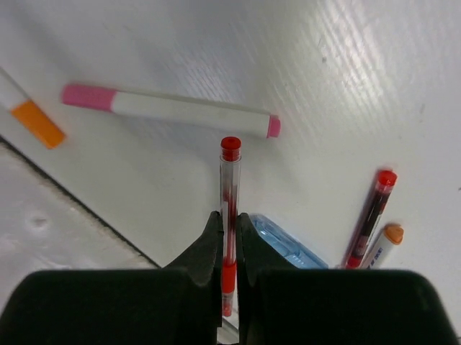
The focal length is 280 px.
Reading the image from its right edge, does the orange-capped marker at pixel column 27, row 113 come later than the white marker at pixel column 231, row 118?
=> Yes
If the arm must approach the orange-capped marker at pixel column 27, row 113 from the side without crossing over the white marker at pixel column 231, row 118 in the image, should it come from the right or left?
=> Left
